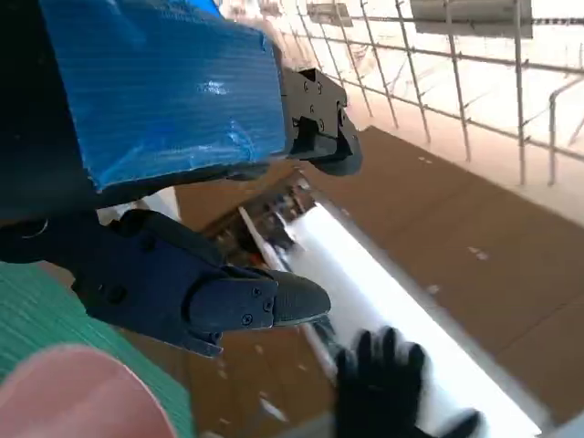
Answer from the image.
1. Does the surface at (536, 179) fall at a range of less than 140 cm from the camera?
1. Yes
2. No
2. No
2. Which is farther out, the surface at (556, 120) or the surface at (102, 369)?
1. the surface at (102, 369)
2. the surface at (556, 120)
2. the surface at (556, 120)
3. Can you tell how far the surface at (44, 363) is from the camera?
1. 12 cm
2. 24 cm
2. 24 cm
